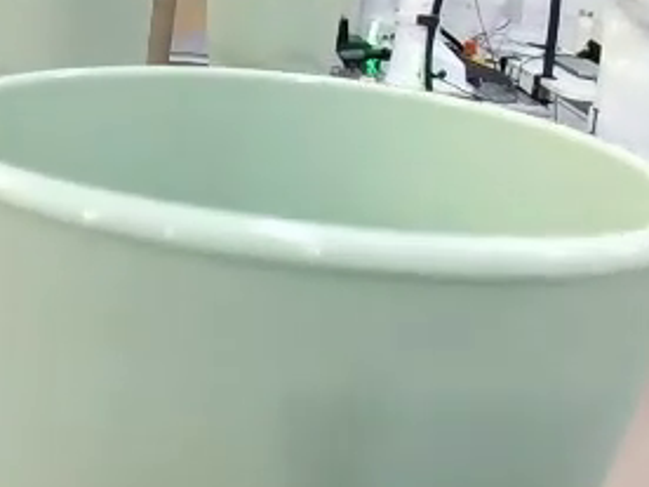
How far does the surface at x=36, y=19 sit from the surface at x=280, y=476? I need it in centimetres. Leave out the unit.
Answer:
34.3
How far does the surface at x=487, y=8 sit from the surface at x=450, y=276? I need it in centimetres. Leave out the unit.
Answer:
331.7
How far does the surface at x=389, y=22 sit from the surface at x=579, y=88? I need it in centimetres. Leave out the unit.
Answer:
70.5
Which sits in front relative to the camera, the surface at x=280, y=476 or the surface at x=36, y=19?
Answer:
surface at x=280, y=476
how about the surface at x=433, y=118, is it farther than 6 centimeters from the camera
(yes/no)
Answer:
Yes
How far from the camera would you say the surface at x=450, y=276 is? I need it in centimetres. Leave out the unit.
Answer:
5.4
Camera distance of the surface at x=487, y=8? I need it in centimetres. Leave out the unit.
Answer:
318.2
